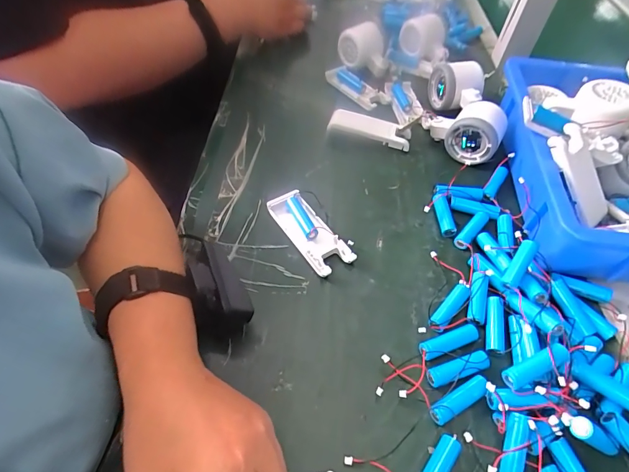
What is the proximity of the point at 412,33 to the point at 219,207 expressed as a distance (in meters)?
0.47

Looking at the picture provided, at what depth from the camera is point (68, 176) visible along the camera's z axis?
0.821ft

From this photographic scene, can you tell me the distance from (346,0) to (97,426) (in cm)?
88.7

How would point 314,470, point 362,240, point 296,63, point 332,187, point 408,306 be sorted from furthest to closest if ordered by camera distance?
point 296,63
point 332,187
point 362,240
point 408,306
point 314,470

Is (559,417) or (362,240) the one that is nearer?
(559,417)

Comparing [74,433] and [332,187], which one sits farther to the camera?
[332,187]

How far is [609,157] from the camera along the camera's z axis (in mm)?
366

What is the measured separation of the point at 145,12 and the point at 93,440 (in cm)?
48.5

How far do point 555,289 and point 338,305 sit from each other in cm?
18.9

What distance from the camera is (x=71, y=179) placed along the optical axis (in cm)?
25.1

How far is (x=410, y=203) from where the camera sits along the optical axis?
1.364ft

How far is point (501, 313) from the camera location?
334mm

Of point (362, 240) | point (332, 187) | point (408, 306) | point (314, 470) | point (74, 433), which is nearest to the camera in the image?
point (74, 433)

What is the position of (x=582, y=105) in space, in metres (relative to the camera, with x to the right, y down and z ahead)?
(0.281, -0.137, 0.396)

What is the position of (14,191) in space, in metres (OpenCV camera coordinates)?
(-0.177, -0.026, 0.223)

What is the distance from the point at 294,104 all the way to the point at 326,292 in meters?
0.30

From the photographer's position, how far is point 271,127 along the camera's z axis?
1.745ft

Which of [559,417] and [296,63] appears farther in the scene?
[296,63]

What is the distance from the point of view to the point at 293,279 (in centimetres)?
35.3

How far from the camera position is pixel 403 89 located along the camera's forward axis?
52.8 centimetres

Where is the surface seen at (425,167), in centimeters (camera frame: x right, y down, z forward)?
(13.3, -8.2, 45.2)

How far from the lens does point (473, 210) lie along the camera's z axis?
1.316ft

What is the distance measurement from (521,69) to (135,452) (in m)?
0.55
